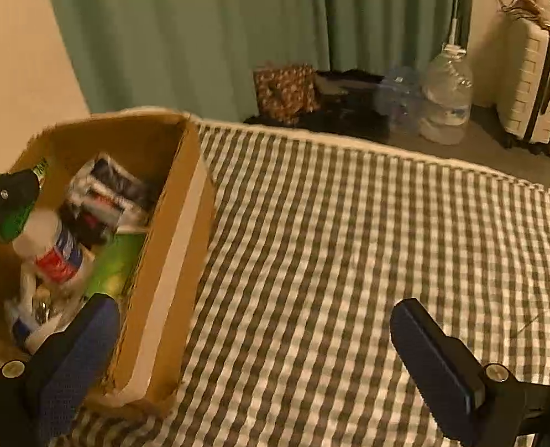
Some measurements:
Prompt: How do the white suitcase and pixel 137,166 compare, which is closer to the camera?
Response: Pixel 137,166

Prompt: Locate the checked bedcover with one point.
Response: 367,273

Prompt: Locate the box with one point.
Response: 168,273

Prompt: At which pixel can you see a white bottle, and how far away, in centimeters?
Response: 52,251, 27 cm

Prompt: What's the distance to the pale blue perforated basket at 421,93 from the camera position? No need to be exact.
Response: Not visible

